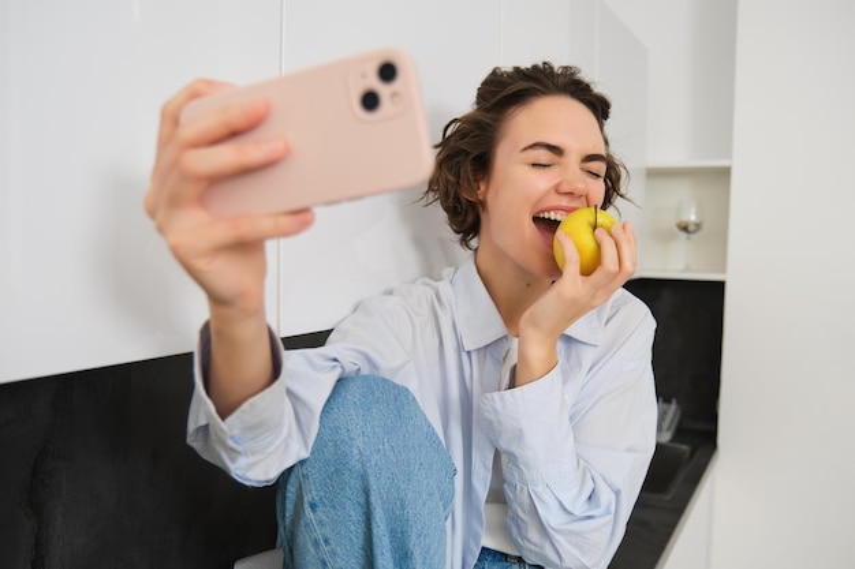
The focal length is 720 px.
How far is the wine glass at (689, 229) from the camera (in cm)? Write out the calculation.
Edge pixels: (689, 197), (689, 270)
Real span ≈ 22.9 cm
Span in pixels = 270 - 197 = 73 px
Depth = focal length × real span / span in pixels = 720 × 22.9 / 73 = 225.9 cm
